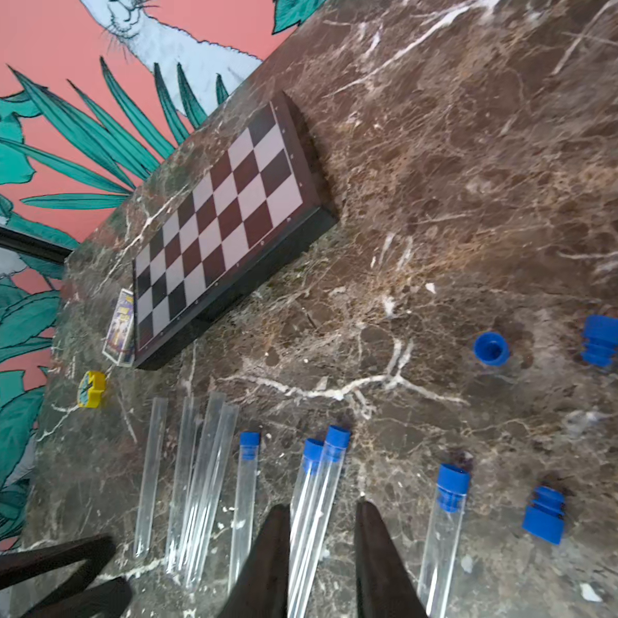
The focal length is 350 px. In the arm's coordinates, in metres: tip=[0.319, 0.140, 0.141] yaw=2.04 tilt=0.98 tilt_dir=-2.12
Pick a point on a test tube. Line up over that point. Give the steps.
Test tube: at (454, 479)
Spot straight below the gripper: (457, 481)
Offset right in the image: about -0.002 m
Offset up in the image: about 0.001 m
Image right, in the arm's axes = (cos(yaw), sin(yaw)) = (cos(2.04), sin(2.04)) = (-0.452, 0.892)
Image up, in the arm's axes = (-sin(yaw), cos(yaw)) = (-0.892, -0.452)
Move = offset right * image right + offset up * image up = -0.002 * (-0.452, 0.892) + 0.001 * (-0.892, -0.452) = (0.000, -0.002) m
Target = tip + move = (0.319, 0.140) + (0.000, -0.002) = (0.319, 0.138) m
Length of the move = sqrt(0.000^2 + (-0.002)^2) = 0.002 m
Lined up already (within 0.02 m)? 0.002 < 0.02, so yes
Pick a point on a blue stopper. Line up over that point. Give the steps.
Blue stopper: at (605, 331)
Spot straight below the gripper: (457, 481)
Offset right in the image: about 0.074 m
Offset up in the image: about 0.064 m
Image right, in the arm's axes = (cos(yaw), sin(yaw)) = (cos(2.04), sin(2.04)) = (-0.452, 0.892)
Image up, in the arm's axes = (-sin(yaw), cos(yaw)) = (-0.892, -0.452)
Move = offset right * image right + offset up * image up = 0.074 * (-0.452, 0.892) + 0.064 * (-0.892, -0.452) = (-0.091, 0.037) m
Target = tip + move = (0.319, 0.140) + (-0.091, 0.037) = (0.228, 0.177) m
Length of the move = sqrt((-0.091)^2 + 0.037^2) = 0.098 m
Lined up already (within 0.02 m)? 0.098 >= 0.02, so no
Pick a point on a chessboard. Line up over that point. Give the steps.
Chessboard: at (255, 211)
Spot straight below the gripper: (457, 481)
Offset right in the image: about -0.146 m
Offset up in the image: about 0.201 m
Image right, in the arm's axes = (cos(yaw), sin(yaw)) = (cos(2.04), sin(2.04)) = (-0.452, 0.892)
Image up, in the arm's axes = (-sin(yaw), cos(yaw)) = (-0.892, -0.452)
Move = offset right * image right + offset up * image up = -0.146 * (-0.452, 0.892) + 0.201 * (-0.892, -0.452) = (-0.113, -0.221) m
Target = tip + move = (0.319, 0.140) + (-0.113, -0.221) = (0.206, -0.081) m
Length of the move = sqrt((-0.113)^2 + (-0.221)^2) = 0.248 m
Lined up already (within 0.02 m)? 0.248 >= 0.02, so no
